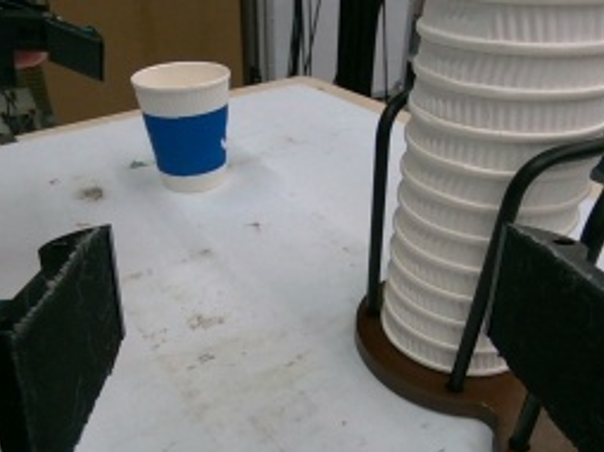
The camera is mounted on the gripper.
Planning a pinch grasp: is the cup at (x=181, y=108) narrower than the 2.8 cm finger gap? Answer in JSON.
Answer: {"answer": false}
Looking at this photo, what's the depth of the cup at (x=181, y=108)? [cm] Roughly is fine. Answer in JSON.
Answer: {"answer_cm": 40}
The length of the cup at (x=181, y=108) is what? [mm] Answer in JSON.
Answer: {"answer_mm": 111}
